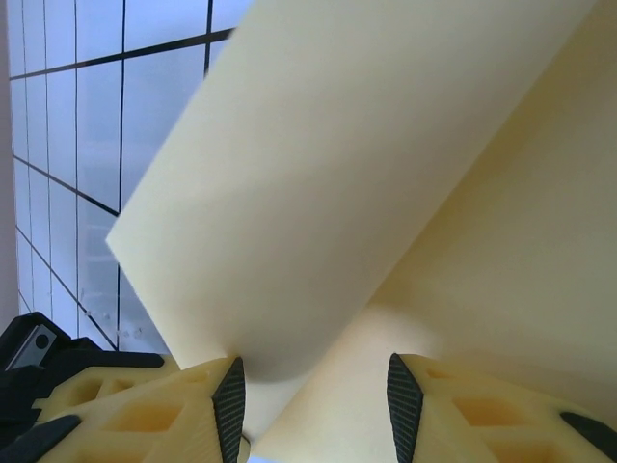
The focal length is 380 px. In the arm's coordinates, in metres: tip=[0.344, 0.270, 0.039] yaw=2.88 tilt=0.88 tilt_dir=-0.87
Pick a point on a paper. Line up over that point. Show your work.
Paper: pixel (341, 115)
Spot straight below the gripper: (380, 350)
Error right in the picture ~ 0.012 m (measured in the arm's xy plane; from this camera angle, the point appears left of the landing spot)
Error up in the picture ~ 0.061 m
Picture right, in the arm's axes = (cos(yaw), sin(yaw)) = (cos(2.88), sin(2.88)) = (-0.966, 0.259)
Picture up, in the arm's axes = (-sin(yaw), cos(yaw)) = (-0.259, -0.966)
Move = error right * picture right + error up * picture up = 0.012 * (-0.966, 0.259) + 0.061 * (-0.259, -0.966) = (-0.027, -0.056) m
Target = tip + move = (0.344, 0.270) + (-0.027, -0.056) = (0.317, 0.214) m
Distance to move = sqrt((-0.027)**2 + (-0.056)**2) = 0.062 m
Lined up already (within 0.02 m)? 0.062 >= 0.02, so no
